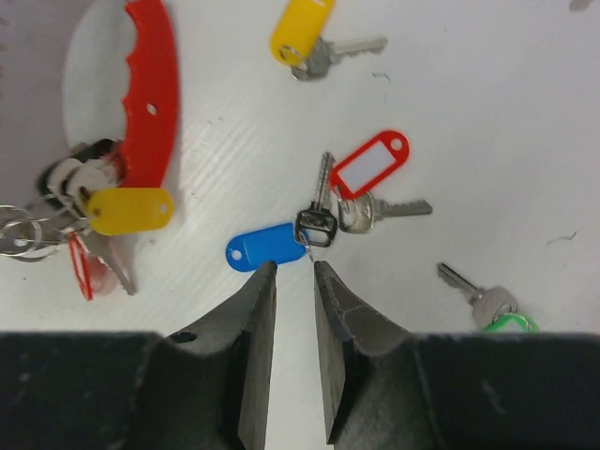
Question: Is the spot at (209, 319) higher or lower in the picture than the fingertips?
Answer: Lower.

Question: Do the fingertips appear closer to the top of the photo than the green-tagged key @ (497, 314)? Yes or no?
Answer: Yes.

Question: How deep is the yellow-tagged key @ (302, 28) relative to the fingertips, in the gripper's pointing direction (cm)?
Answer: About 12.2 centimetres.

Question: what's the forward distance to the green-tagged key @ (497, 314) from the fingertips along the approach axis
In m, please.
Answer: About 0.010 metres.

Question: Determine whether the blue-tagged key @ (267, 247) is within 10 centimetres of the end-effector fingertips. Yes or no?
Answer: Yes.

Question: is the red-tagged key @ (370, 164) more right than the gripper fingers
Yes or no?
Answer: Yes.

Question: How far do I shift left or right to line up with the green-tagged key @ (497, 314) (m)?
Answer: Right: 0.115 metres.

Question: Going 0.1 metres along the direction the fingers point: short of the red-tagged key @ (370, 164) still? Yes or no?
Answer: No.

